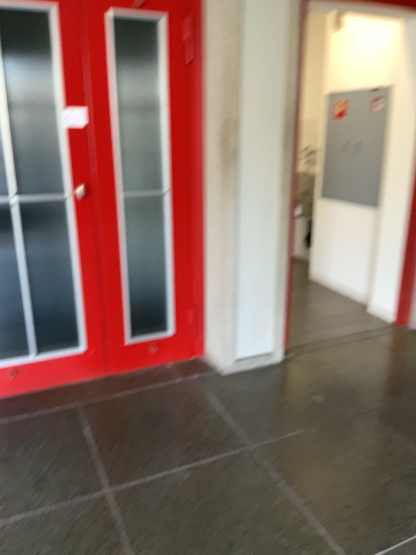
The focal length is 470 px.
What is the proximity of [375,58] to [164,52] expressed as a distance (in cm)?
193

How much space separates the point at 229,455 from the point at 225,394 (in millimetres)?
507

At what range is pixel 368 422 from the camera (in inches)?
91.5

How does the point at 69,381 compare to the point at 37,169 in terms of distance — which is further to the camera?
the point at 69,381

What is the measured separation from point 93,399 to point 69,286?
2.05ft

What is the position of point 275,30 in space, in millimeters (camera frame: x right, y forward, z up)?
(338, 2369, 1249)

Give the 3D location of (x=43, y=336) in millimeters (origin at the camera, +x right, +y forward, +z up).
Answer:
(-915, 2572, -332)

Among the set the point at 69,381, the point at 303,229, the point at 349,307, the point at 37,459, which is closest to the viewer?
the point at 37,459

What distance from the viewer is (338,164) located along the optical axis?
13.2 ft

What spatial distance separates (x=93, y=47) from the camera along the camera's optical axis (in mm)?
2246

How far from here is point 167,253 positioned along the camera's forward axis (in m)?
2.72

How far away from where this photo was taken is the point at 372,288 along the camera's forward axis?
3.76 m

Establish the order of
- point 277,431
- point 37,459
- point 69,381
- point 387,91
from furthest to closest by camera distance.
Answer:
point 387,91, point 69,381, point 277,431, point 37,459

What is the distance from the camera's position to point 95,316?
2650 millimetres

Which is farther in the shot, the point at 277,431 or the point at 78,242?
the point at 78,242

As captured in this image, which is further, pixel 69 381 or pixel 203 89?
pixel 69 381

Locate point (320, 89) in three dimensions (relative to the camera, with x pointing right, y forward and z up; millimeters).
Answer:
(1113, 4633, 1861)

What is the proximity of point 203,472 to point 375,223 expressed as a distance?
8.28 feet

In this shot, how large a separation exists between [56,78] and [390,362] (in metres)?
2.49

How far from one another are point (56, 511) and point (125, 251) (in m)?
1.33

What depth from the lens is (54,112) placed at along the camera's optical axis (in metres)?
2.29

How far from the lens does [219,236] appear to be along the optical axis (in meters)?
2.62

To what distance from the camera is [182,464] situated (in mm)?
2037
